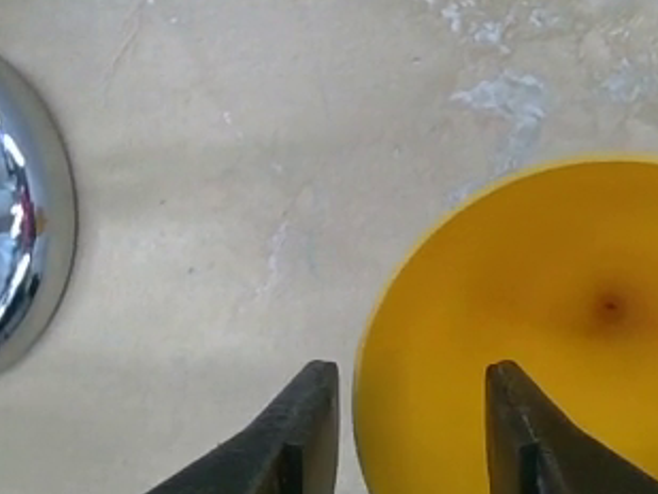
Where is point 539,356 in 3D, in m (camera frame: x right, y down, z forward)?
(0.053, 0.028, 0.207)

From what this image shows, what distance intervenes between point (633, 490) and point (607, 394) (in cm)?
12.1

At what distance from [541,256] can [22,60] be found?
0.818ft

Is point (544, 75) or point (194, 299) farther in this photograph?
point (194, 299)

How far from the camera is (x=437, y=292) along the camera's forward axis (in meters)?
0.154

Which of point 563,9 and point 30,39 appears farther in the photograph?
point 30,39

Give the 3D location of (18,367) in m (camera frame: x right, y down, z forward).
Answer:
(-0.128, 0.050, 0.358)

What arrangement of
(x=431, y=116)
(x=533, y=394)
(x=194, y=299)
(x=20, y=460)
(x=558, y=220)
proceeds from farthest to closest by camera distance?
(x=20, y=460) → (x=194, y=299) → (x=431, y=116) → (x=558, y=220) → (x=533, y=394)

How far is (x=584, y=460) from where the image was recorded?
0.094 m

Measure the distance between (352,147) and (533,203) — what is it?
0.168 m

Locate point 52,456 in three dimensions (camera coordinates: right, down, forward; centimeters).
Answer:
(-11.4, 8.7, 35.5)

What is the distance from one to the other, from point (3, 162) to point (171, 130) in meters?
0.064

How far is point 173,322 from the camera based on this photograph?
0.333 m

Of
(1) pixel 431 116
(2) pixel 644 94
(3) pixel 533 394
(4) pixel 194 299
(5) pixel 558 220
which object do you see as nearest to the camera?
(3) pixel 533 394

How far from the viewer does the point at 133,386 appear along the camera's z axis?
34.1 cm

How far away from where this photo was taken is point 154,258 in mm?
335

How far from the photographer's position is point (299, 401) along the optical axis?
123 mm

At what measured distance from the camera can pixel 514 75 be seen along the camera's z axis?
0.287m

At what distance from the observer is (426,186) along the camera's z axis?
0.298 metres

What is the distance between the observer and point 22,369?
35.7 centimetres

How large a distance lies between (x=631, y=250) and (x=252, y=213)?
169 mm

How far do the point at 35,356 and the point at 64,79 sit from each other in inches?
4.42

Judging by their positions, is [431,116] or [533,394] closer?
[533,394]
